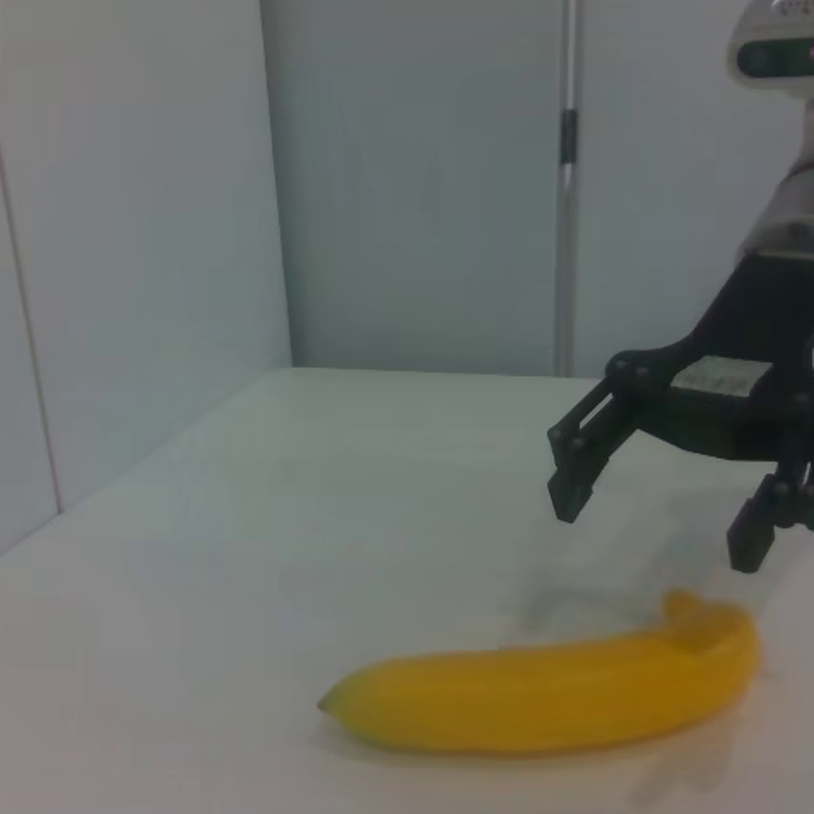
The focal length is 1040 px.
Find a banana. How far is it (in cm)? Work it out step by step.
Location: (551, 690)
Edges: (359, 738), (758, 641)
Span in pixels = √((758 − 359)² + (738 − 641)²) = 411 px
True span ≈ 17.0 cm
Distance = focal length × true span / span in pixels = 1040 × 17.0 / 411 = 43.0 cm
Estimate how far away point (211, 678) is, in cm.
47.4
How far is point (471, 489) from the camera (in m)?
0.649
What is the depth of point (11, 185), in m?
0.600
